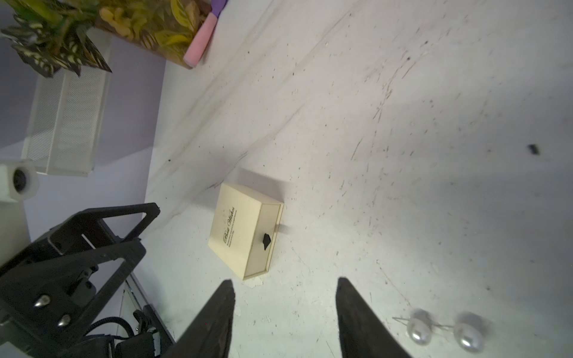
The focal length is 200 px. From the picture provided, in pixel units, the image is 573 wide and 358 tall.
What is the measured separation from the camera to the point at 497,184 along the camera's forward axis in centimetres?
12.2

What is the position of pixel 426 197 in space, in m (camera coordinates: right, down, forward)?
(0.104, 0.015, 0.145)

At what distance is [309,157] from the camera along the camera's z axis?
217 millimetres

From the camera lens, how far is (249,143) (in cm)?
28.9

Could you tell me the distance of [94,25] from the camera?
35.4cm

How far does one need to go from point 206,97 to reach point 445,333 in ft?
1.465

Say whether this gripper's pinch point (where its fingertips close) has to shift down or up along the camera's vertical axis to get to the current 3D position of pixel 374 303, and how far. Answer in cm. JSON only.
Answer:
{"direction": "down", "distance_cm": 4.4}

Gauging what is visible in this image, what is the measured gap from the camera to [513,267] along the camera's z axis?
0.375 ft

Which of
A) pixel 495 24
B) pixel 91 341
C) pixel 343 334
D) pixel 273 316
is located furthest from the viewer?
pixel 91 341

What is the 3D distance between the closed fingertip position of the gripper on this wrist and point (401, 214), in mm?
110

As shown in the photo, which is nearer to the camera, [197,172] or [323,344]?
[323,344]

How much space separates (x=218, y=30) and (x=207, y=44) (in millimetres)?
43

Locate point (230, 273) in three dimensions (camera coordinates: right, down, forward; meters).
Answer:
(-0.072, 0.129, 0.282)

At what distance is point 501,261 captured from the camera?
118mm

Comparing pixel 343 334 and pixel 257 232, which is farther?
pixel 257 232

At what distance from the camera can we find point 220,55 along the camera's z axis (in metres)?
0.383

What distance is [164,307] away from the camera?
0.411 metres

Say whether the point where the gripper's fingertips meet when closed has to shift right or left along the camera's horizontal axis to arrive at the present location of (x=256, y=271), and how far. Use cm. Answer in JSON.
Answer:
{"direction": "left", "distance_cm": 2.9}

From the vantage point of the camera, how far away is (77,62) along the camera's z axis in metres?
0.335

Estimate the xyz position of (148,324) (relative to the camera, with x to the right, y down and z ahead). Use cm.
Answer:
(-27.7, 28.7, 41.5)

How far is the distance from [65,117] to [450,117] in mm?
677

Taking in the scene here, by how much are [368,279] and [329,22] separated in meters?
0.245

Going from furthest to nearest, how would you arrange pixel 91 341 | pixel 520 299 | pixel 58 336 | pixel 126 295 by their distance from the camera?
pixel 126 295
pixel 91 341
pixel 58 336
pixel 520 299

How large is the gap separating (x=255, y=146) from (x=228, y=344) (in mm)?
220

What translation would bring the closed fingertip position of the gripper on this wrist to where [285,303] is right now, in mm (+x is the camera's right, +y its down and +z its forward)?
(3, 77, 119)

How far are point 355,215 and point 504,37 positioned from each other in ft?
0.484
